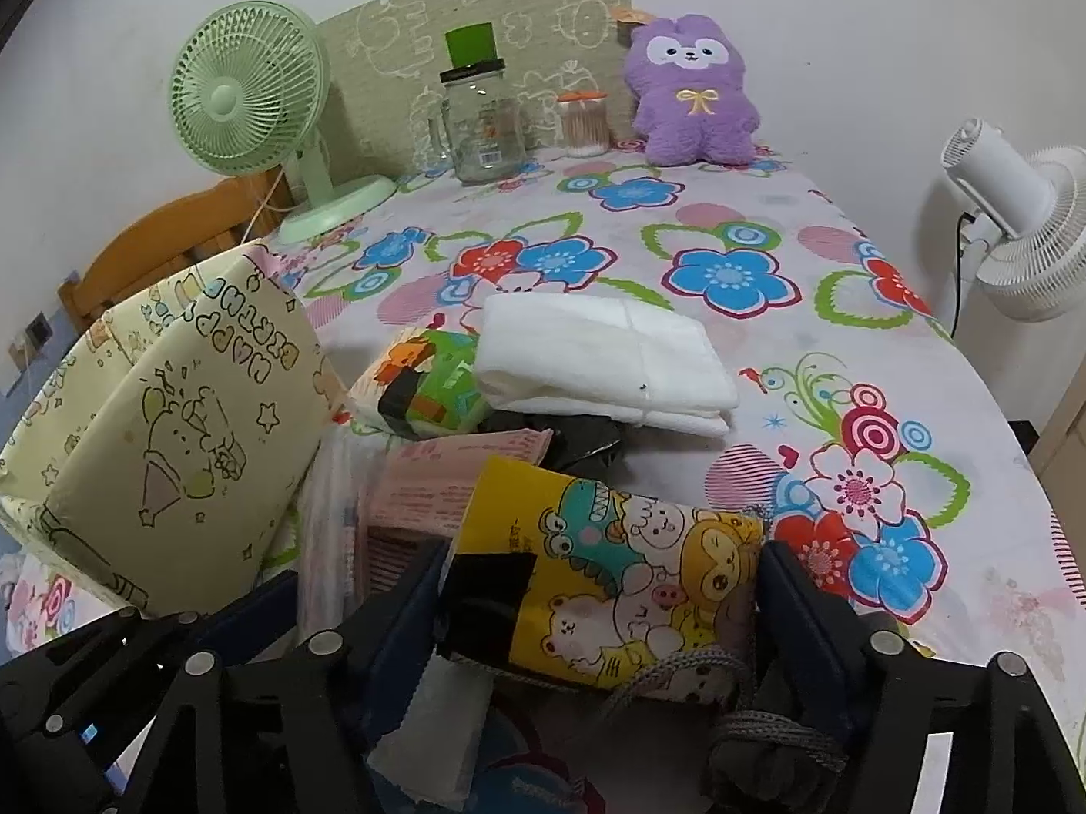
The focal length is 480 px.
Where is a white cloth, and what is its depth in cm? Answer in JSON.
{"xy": [564, 355], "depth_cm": 14.5}
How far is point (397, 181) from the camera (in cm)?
56.1
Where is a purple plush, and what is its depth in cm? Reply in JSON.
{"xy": [684, 69], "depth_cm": 39.1}
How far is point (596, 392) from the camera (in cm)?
14.3
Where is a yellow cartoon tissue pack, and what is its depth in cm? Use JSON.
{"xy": [572, 581], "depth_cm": 9.9}
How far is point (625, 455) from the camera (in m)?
0.180
